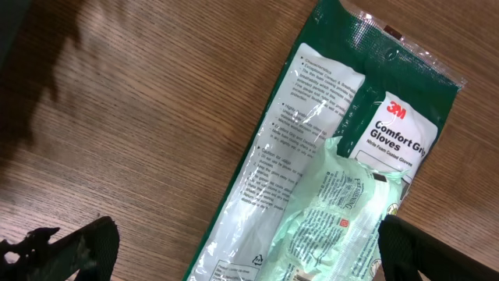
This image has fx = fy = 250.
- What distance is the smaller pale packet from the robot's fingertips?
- 8.0 cm
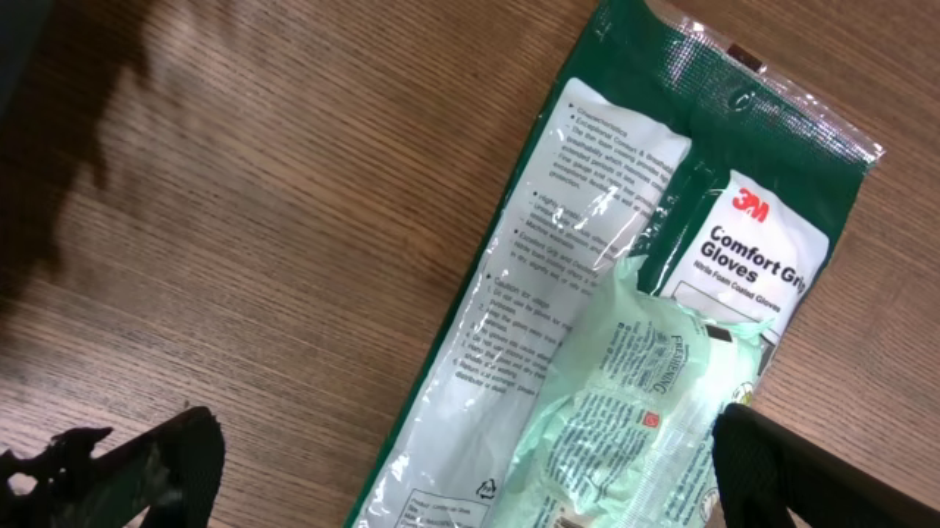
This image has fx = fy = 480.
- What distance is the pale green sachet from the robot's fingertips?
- 7.9 cm
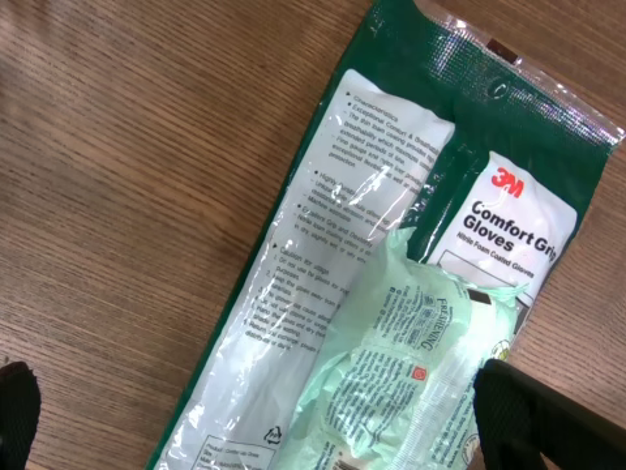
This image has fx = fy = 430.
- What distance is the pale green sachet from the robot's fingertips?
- 7.9 cm
